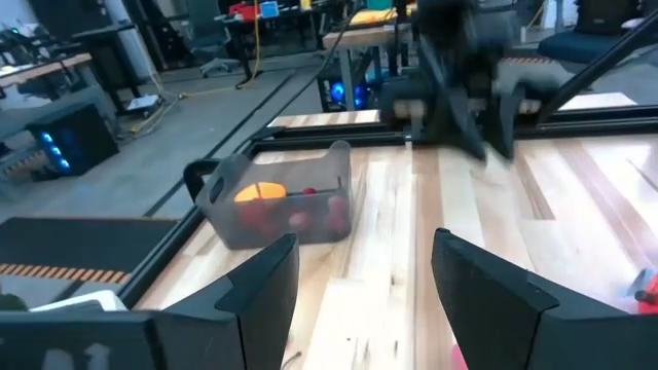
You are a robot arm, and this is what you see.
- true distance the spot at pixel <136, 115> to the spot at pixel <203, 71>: 119 centimetres.
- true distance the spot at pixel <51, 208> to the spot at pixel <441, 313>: 286 centimetres.
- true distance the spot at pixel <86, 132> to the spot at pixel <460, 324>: 347 centimetres.
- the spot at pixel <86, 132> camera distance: 279 centimetres.
